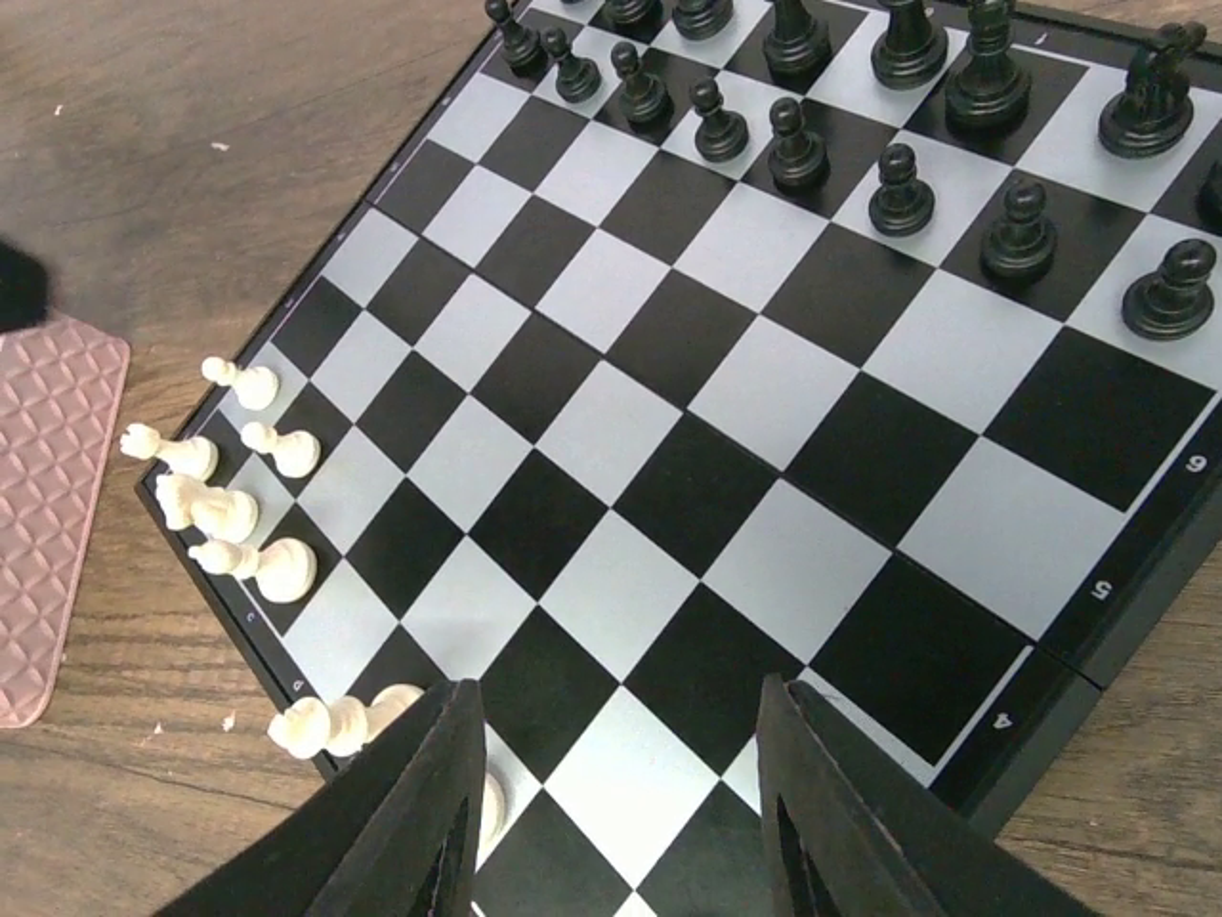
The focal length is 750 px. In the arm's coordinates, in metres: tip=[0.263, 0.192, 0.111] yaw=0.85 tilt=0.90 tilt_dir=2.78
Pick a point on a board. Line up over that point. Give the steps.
Board: at (673, 434)
Going straight down, the gripper lands at: (768, 741)
Gap right in the image ~ -0.019 m
Gap up in the image ~ 0.076 m
Image right, in the arm's axes = (cos(yaw), sin(yaw)) = (cos(0.85), sin(0.85)) = (0.660, 0.751)
Image up, in the arm's axes = (-sin(yaw), cos(yaw)) = (-0.751, 0.660)
Move = gap right * image right + gap up * image up = -0.019 * (0.660, 0.751) + 0.076 * (-0.751, 0.660) = (-0.070, 0.036) m
Target = tip + move = (0.263, 0.192) + (-0.070, 0.036) = (0.193, 0.228) m
Distance to move = sqrt((-0.070)**2 + 0.036**2) = 0.079 m
Lined up before the move (within 0.02 m)? 0.079 >= 0.02, so no
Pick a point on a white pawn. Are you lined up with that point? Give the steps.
White pawn: at (281, 568)
Going straight down, the gripper lands at: (768, 741)
Gap right in the image ~ -0.140 m
Gap up in the image ~ 0.049 m
Image right, in the arm's axes = (cos(yaw), sin(yaw)) = (cos(0.85), sin(0.85)) = (0.660, 0.751)
Image up, in the arm's axes = (-sin(yaw), cos(yaw)) = (-0.751, 0.660)
Move = gap right * image right + gap up * image up = -0.140 * (0.660, 0.751) + 0.049 * (-0.751, 0.660) = (-0.129, -0.073) m
Target = tip + move = (0.263, 0.192) + (-0.129, -0.073) = (0.134, 0.119) m
Distance to move = sqrt((-0.129)**2 + (-0.073)**2) = 0.148 m
Lined up (within 0.02 m)? 0.148 >= 0.02, so no
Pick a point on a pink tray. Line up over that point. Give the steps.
Pink tray: at (62, 367)
Going straight down, the gripper lands at: (768, 741)
Gap right in the image ~ -0.282 m
Gap up in the image ~ 0.146 m
Image right, in the arm's axes = (cos(yaw), sin(yaw)) = (cos(0.85), sin(0.85)) = (0.660, 0.751)
Image up, in the arm's axes = (-sin(yaw), cos(yaw)) = (-0.751, 0.660)
Move = gap right * image right + gap up * image up = -0.282 * (0.660, 0.751) + 0.146 * (-0.751, 0.660) = (-0.296, -0.115) m
Target = tip + move = (0.263, 0.192) + (-0.296, -0.115) = (-0.033, 0.077) m
Distance to move = sqrt((-0.296)**2 + (-0.115)**2) = 0.318 m
Lined up before the move (within 0.02 m)? 0.318 >= 0.02, so no
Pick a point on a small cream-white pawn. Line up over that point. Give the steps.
Small cream-white pawn: at (256, 386)
Going straight down, the gripper lands at: (768, 741)
Gap right in the image ~ -0.169 m
Gap up in the image ~ 0.117 m
Image right, in the arm's axes = (cos(yaw), sin(yaw)) = (cos(0.85), sin(0.85)) = (0.660, 0.751)
Image up, in the arm's axes = (-sin(yaw), cos(yaw)) = (-0.751, 0.660)
Move = gap right * image right + gap up * image up = -0.169 * (0.660, 0.751) + 0.117 * (-0.751, 0.660) = (-0.199, -0.050) m
Target = tip + move = (0.263, 0.192) + (-0.199, -0.050) = (0.064, 0.142) m
Distance to move = sqrt((-0.199)**2 + (-0.050)**2) = 0.205 m
Lined up before the move (within 0.02 m)? 0.205 >= 0.02, so no
